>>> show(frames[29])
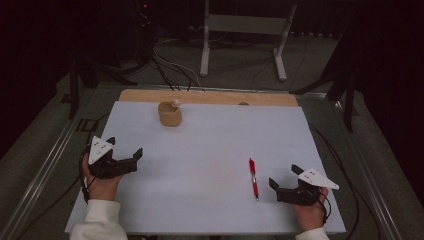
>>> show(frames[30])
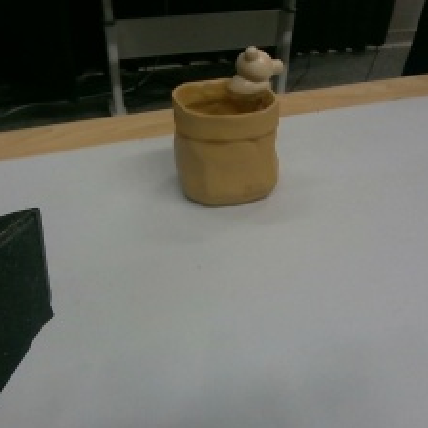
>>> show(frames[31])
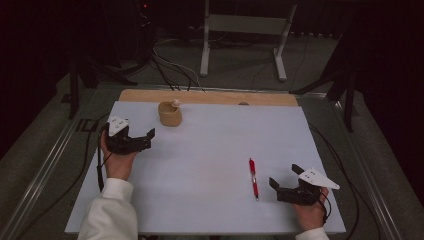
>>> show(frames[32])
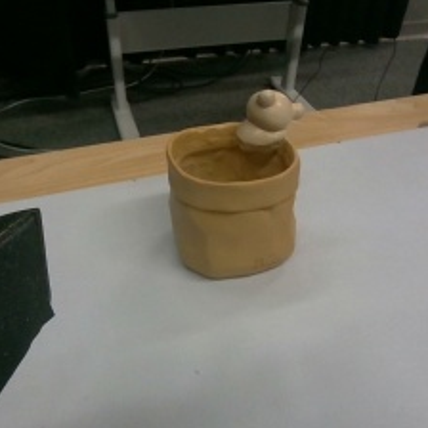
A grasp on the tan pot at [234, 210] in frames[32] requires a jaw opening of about 7.2 cm.
